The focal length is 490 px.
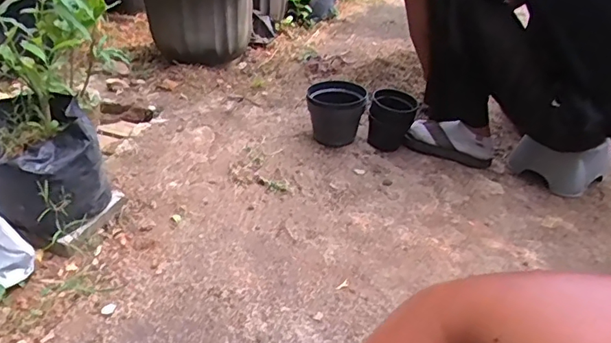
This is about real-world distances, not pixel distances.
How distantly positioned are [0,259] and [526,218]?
1216 mm

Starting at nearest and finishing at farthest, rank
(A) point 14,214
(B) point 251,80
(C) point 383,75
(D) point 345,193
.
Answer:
(A) point 14,214, (D) point 345,193, (C) point 383,75, (B) point 251,80

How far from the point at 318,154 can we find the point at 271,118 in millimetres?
303

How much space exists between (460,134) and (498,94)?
0.146 metres

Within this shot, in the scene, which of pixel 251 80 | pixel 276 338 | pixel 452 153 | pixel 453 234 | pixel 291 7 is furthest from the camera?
pixel 291 7

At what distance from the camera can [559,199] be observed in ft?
4.159

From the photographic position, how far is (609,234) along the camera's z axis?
1.166 meters

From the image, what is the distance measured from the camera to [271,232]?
3.834ft

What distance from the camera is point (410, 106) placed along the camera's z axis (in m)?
1.444

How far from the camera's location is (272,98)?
183.7 cm

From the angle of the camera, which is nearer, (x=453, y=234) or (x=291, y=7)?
(x=453, y=234)

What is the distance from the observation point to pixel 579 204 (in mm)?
1249

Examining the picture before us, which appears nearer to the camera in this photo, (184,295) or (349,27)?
(184,295)

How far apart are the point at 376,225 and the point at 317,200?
174mm

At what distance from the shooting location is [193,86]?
182.3cm

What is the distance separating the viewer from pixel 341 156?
145.4 cm

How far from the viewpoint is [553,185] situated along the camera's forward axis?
4.371ft

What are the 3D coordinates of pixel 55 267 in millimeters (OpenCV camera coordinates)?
(-523, 202, 1026)

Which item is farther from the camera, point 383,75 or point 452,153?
point 383,75

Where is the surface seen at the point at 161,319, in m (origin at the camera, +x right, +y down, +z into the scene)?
(-0.274, 0.282, 0.937)

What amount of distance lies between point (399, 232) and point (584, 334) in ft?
3.051

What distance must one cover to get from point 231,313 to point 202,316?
0.182ft

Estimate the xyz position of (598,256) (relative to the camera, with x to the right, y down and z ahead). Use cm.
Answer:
(66.9, 19.5, 112.0)
